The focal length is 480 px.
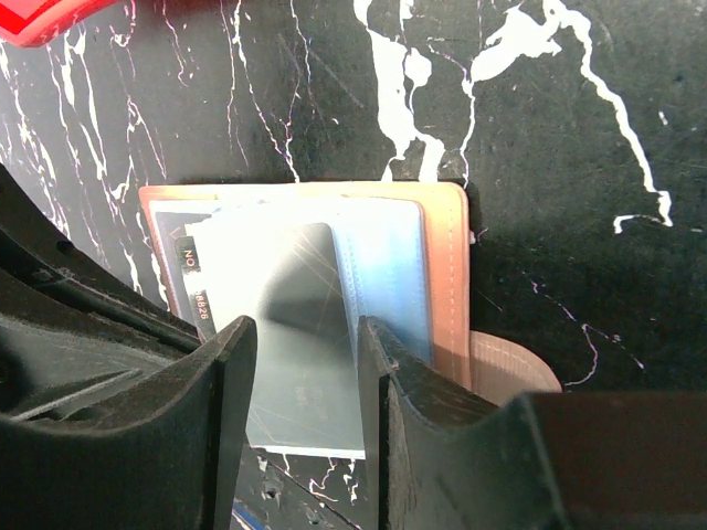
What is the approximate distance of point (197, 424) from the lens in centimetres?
7.9

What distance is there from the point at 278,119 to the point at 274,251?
0.141 feet

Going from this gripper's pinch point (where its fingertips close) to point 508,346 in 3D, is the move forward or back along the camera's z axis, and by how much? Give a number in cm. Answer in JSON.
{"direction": "back", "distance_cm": 2.3}

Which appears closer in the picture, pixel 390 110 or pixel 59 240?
pixel 390 110

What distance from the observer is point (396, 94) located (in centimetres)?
12.4

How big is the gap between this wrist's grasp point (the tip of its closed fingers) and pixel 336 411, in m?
0.04

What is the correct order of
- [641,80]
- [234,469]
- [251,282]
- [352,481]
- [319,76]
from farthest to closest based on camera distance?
[352,481]
[251,282]
[319,76]
[234,469]
[641,80]

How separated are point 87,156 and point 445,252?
237mm

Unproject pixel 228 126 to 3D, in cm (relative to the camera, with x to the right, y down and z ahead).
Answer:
(-4.6, -5.1, 17.3)

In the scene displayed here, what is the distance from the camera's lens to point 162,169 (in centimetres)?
21.6

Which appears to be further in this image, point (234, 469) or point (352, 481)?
point (352, 481)

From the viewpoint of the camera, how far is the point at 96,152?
260 millimetres

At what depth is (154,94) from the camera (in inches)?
7.85

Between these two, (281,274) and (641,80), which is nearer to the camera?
(641,80)

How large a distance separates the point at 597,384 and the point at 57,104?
0.31 metres

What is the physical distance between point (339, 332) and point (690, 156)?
0.335ft

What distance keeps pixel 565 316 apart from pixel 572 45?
0.06 metres

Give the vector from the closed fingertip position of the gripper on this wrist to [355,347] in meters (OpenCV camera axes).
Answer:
(0.016, 0.007, 0.007)

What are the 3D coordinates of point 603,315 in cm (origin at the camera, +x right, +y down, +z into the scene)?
(5.5, 1.1, 10.8)

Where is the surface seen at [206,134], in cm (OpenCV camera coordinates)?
(-5.8, -5.1, 18.4)

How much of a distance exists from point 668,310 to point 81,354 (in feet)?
0.54

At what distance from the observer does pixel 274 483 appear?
0.833ft

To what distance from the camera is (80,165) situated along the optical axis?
282 millimetres

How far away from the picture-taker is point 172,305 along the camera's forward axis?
255 mm

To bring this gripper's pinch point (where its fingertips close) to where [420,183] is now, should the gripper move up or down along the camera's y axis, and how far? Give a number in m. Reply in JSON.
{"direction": "up", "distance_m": 0.040}

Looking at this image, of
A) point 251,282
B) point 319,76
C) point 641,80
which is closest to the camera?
point 641,80

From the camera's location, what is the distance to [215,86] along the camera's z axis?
17.1cm
